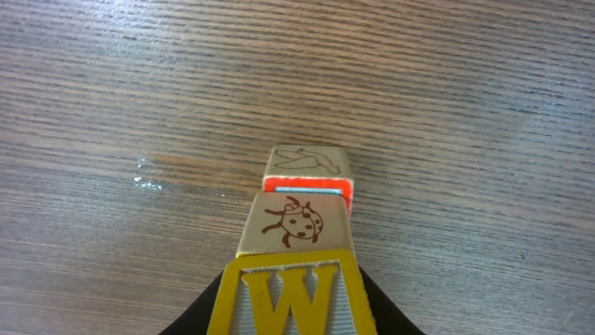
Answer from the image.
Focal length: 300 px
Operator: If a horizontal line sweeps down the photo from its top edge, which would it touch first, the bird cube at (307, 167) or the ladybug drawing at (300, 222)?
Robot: The bird cube.
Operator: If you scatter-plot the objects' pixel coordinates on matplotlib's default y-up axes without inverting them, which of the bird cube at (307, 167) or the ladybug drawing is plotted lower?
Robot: The bird cube.
